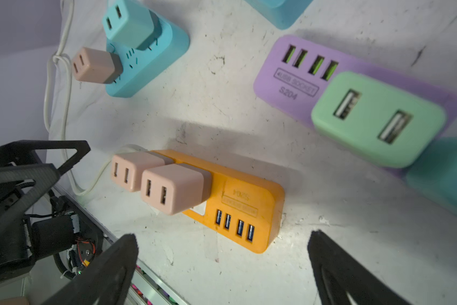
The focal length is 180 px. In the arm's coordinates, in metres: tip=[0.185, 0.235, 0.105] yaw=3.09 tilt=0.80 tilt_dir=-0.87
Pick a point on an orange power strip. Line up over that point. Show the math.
Orange power strip: at (244, 204)
Spot straight below the gripper: (261, 212)
Offset right in the image: about -0.014 m
Offset up in the image: about 0.003 m
Image right, in the arm's axes = (cos(yaw), sin(yaw)) = (cos(3.09), sin(3.09)) = (-0.999, 0.052)
Image up, in the arm's axes = (-sin(yaw), cos(yaw)) = (-0.052, -0.999)
Move = offset right * image right + offset up * image up = -0.014 * (-0.999, 0.052) + 0.003 * (-0.052, -0.999) = (0.014, -0.004) m
New position = tip + move = (0.185, 0.235) + (0.014, -0.004) = (0.199, 0.231) m
Distance to move = sqrt(0.014^2 + (-0.004)^2) = 0.015 m
Lined up already (within 0.02 m)? 0.015 < 0.02, so yes
